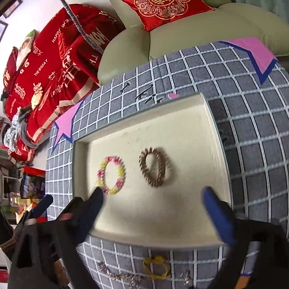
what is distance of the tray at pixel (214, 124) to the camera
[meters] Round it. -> Approx. 0.16 meters
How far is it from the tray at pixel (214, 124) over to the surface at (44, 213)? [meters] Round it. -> Approx. 0.78 meters
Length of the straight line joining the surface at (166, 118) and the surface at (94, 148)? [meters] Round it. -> Approx. 0.17 meters
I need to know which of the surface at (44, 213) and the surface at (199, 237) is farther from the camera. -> The surface at (44, 213)
